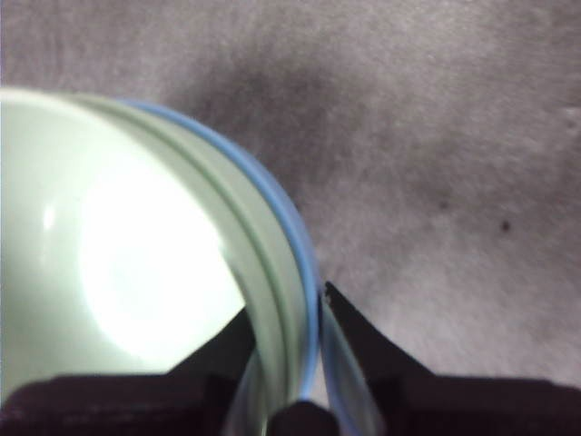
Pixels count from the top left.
**Determine whether point x=52, y=307 is positioned at a distance of less than 10 centimetres from the camera. (yes/no)**
No.

**Is point x=465, y=322 out past 9.5 centimetres from the camera? (yes/no)**
Yes.

**How far into the scene is point x=511, y=276, counting from the camera in centimeters? Reply in plain English.**
16.2 centimetres or so.

**Please report the distance between the lens and point x=513, y=136. Answer in centimeters. Reply in plain English.**
The depth is 15.7 centimetres.

